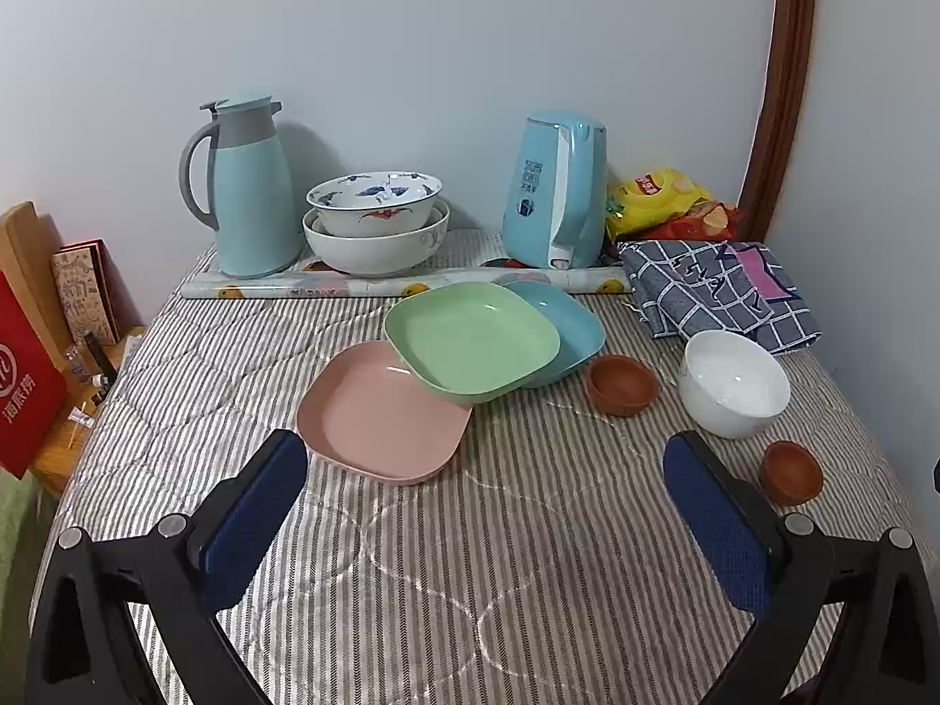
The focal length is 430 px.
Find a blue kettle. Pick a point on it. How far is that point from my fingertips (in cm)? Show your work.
Where the fingertips would meet: pixel (485, 422), depth ≈ 13.1 cm
Blue kettle: pixel (560, 153), depth ≈ 48.7 cm
Ahead = object depth − fingertip depth = 48.7 − 13.1 = 35.6 cm
Right of the fingertips ≈ 9.0 cm
Down from the fingertips ≈ -22.6 cm
Total distance = √(ahead² + right² + down²) = √(35.6² + 9.0² + (-22.6)²) = 43.1 cm
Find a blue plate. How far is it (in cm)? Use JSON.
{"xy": [580, 328], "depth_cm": 45.8}
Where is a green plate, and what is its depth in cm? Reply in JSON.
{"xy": [472, 341], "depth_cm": 40.8}
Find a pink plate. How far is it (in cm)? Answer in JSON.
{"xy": [368, 416], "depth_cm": 36.1}
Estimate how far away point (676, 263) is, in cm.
51.2
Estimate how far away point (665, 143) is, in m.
0.645
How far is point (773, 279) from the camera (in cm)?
51.3
